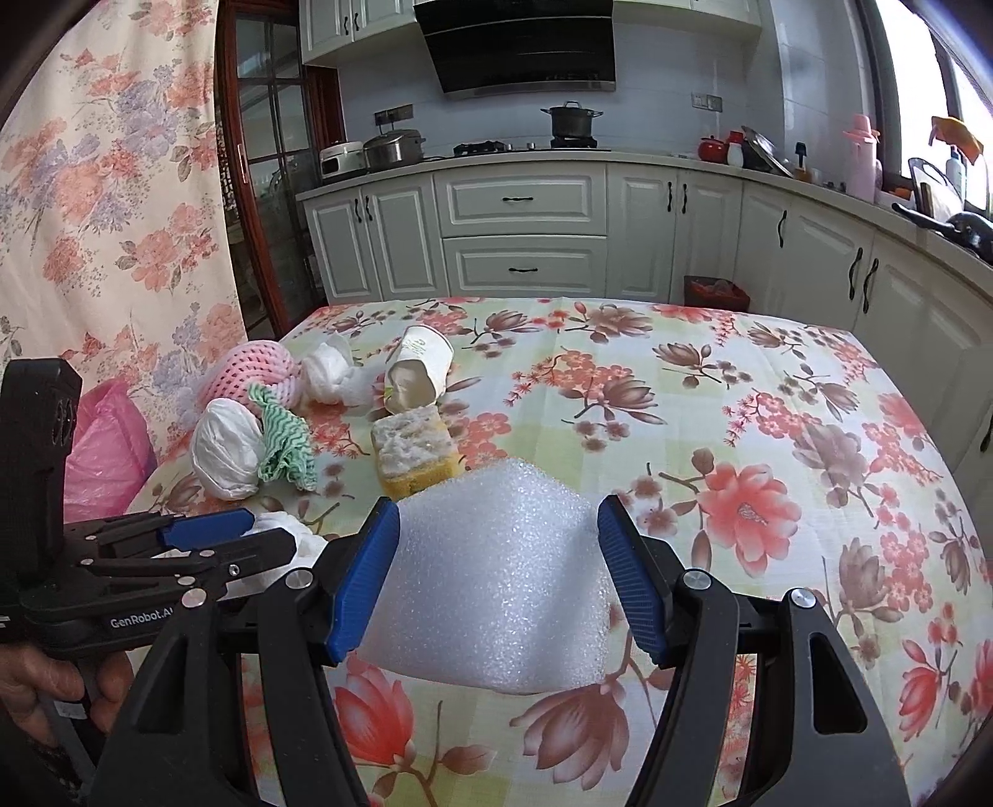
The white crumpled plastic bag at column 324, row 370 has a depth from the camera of 30.4 cm.
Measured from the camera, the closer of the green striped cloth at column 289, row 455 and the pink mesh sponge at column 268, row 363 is the green striped cloth.
